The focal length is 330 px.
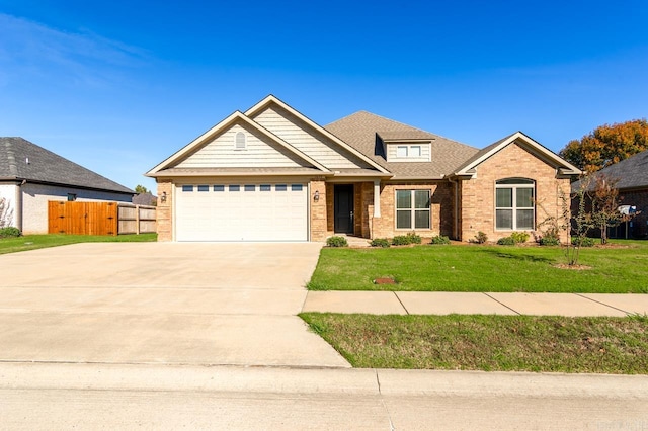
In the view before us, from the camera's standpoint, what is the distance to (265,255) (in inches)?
469

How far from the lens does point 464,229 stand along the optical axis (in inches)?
619

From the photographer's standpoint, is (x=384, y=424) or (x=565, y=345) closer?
(x=384, y=424)

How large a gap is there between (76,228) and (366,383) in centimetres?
2405

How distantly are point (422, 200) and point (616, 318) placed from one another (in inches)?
495

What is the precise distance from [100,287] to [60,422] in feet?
16.6

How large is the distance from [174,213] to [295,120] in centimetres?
753

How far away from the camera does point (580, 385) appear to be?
3.43m

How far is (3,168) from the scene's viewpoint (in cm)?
2073

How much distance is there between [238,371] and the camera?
3701 millimetres

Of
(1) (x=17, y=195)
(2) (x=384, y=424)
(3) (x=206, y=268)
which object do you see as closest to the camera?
(2) (x=384, y=424)

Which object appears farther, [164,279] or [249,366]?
[164,279]

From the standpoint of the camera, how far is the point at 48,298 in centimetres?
636

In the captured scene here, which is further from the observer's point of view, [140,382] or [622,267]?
[622,267]

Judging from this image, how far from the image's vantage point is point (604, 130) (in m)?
41.2

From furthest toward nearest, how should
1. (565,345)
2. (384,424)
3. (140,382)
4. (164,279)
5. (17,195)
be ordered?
(17,195) > (164,279) > (565,345) > (140,382) > (384,424)

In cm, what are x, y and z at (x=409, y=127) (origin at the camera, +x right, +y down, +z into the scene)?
(550, -563, 2152)

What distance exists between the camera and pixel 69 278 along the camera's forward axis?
26.5 ft

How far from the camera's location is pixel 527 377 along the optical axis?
3568 mm

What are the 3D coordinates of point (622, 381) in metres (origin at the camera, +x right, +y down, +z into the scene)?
(3.12, 1.74, 3.50)

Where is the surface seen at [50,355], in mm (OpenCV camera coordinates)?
(-3293, 1686, 4023)

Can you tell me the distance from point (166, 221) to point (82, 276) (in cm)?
770

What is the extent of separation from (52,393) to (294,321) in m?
2.91
